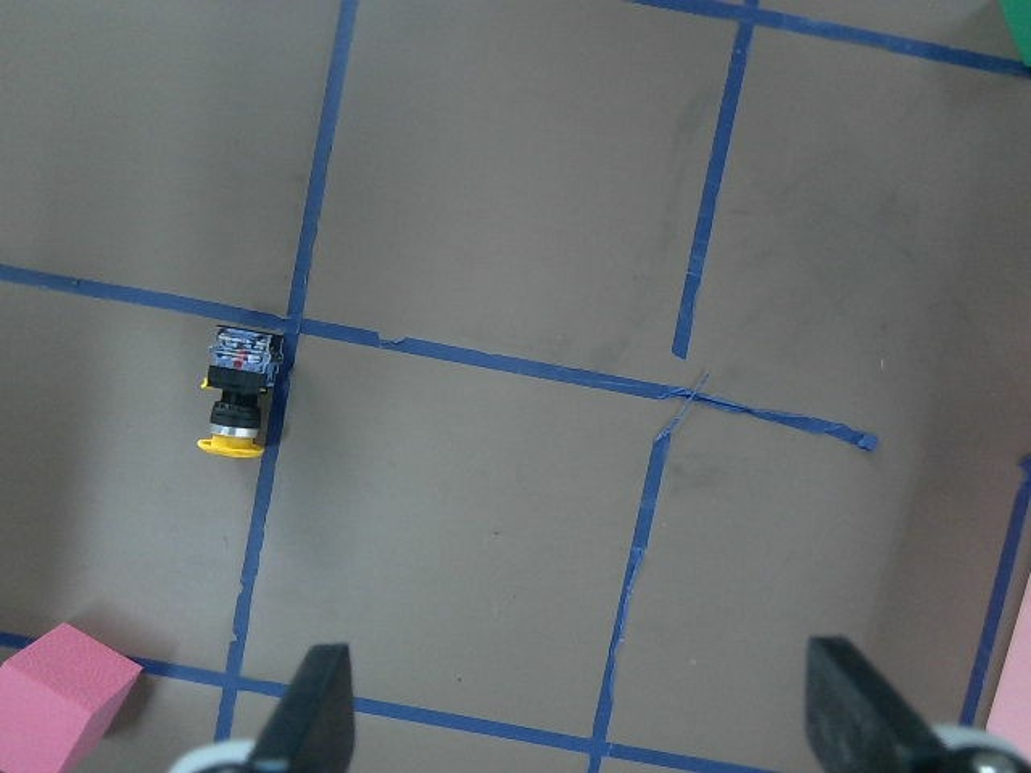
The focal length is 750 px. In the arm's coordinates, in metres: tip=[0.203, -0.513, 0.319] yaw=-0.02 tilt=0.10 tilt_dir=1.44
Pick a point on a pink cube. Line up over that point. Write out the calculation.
Pink cube: at (66, 685)
Where the gripper would land: (537, 477)
Error right in the image ~ -0.277 m
Error up in the image ~ -0.111 m
Image right, in the arm's axes = (cos(yaw), sin(yaw)) = (cos(-0.02), sin(-0.02)) = (1.000, -0.020)
Image up, in the arm's axes = (-sin(yaw), cos(yaw)) = (0.020, 1.000)
Move = error right * image right + error up * image up = -0.277 * (1.000, -0.020) + (-0.111) * (0.020, 1.000) = (-0.279, -0.105) m
Target = tip + move = (0.203, -0.513) + (-0.279, -0.105) = (-0.076, -0.618) m
Length of the move = sqrt((-0.279)**2 + (-0.105)**2) = 0.298 m
Already lined up (within 0.02 m)? 0.298 >= 0.02, so no
